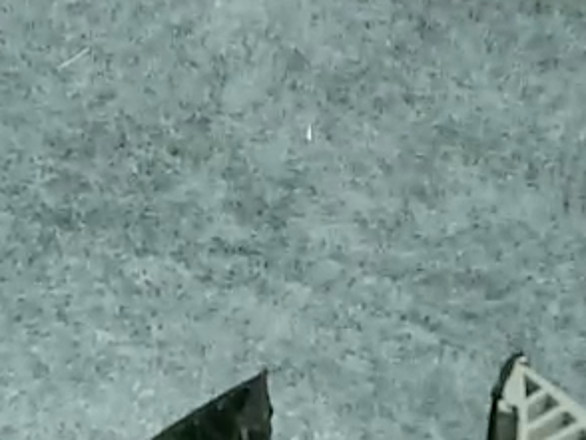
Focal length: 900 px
From where the picture was taken, point x=427, y=184 is about 16.1 centimeters away.
Along the camera's viewing axis, point x=38, y=204 is 15.8 centimeters out.
Along the camera's viewing axis, point x=393, y=321 is 15.8 centimeters out.
Point x=543, y=299 lies at a distance from point x=52, y=431 of about 8.9 centimeters.
Taking depth into account, point x=475, y=333 and point x=427, y=184 are 2.8 centimeters apart.
